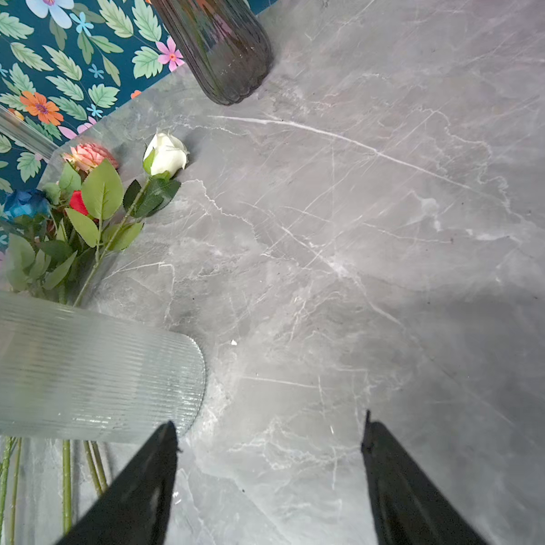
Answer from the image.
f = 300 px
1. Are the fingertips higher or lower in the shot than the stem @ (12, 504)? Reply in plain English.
In the shot, the fingertips appear higher than the stem @ (12, 504).
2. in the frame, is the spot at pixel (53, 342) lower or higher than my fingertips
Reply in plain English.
The spot at pixel (53, 342) is higher in the frame.
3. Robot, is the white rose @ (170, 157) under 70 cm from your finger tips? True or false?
True
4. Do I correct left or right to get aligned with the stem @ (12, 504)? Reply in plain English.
Compared with the jaws, the stem @ (12, 504) is off to the left.
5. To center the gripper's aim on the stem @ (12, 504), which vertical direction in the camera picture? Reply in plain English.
Per the wrist feed, pointing the jaws at the stem @ (12, 504) needs a move down.
